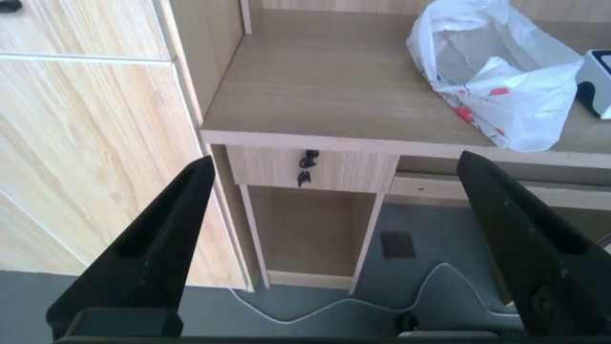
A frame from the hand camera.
distance from camera to the key near column 304, row 176?
about 517 mm
Would the surface at column 281, row 286 be more than 600 mm from the camera in this shot? Reply YES or NO.
YES
Depth reading at the surface at column 81, row 209?
about 676 mm
Camera-to-surface at column 460, row 56 range?
about 622 mm
